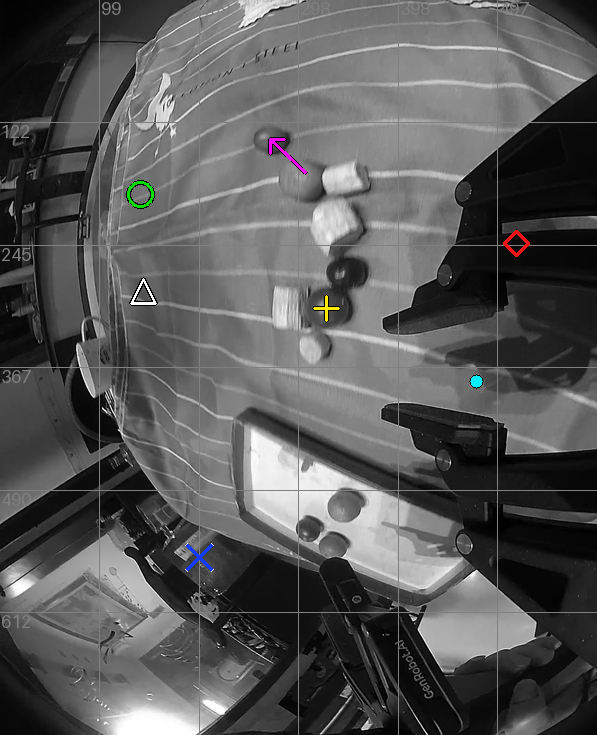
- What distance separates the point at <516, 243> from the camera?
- 48 mm, roughly.
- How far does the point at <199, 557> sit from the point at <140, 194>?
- Best guess: 856 mm.
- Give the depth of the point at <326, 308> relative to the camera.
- Roughly 193 mm from the viewpoint.
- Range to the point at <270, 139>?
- It's 167 mm away.
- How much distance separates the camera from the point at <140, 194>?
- Depth: 290 mm.
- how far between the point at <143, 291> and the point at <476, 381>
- Just about 414 mm.
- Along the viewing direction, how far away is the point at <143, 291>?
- Estimated at 337 mm.
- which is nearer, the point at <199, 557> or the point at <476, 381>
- The point at <476, 381>, I think.
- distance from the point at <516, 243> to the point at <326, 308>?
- I'd say 152 mm.
